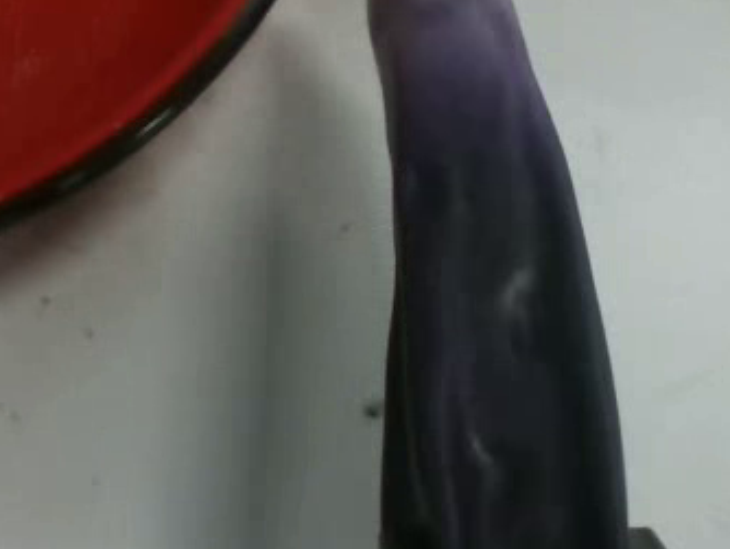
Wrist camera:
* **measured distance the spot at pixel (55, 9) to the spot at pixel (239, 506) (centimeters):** 11.1
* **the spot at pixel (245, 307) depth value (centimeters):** 27.0
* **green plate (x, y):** No green plate in view
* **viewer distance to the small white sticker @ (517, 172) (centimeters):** No small white sticker in view
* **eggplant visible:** 1
